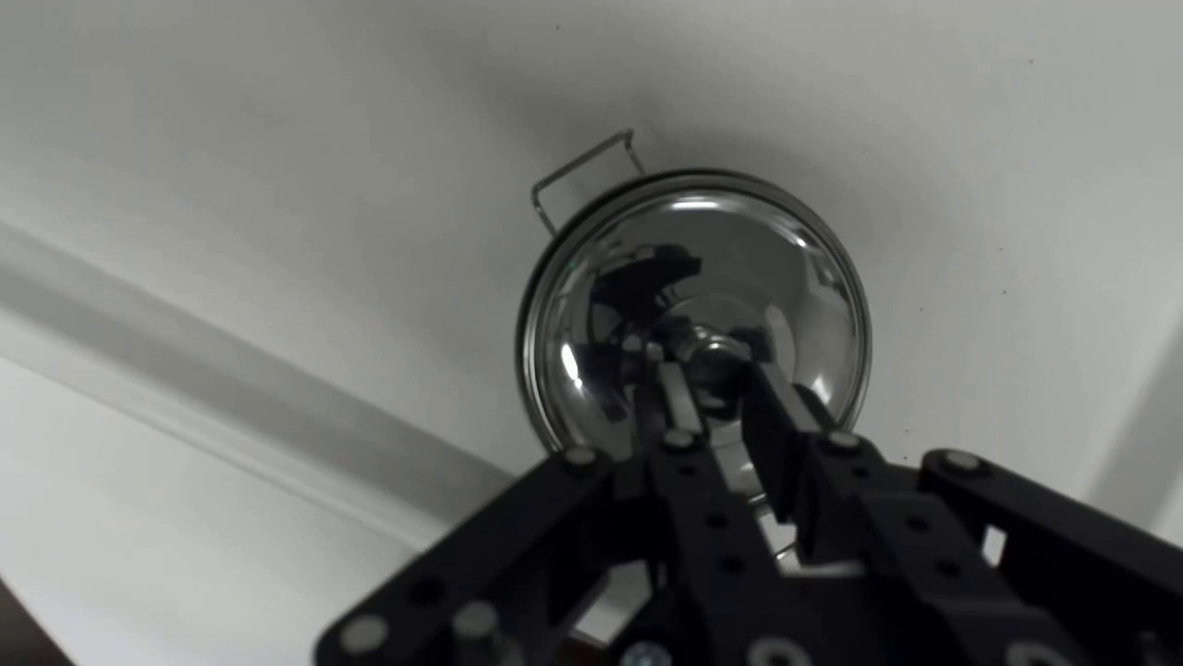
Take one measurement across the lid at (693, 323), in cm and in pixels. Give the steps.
True size: about 9.9 cm
Edges: (530, 283), (868, 367)
Apparent size = sqrt((868 - 530)^2 + (367 - 283)^2) = 348 px
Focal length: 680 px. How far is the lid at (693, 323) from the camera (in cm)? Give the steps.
Depth = focal length * true size / apparent size = 680 * 9.9 / 348 = 19.3 cm
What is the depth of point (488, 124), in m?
0.214
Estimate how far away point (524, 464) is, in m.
0.225
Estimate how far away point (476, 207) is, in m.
0.216
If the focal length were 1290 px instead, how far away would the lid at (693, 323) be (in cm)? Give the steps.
Depth = focal length * true size / apparent size = 1290 * 9.9 / 348 = 36.7 cm
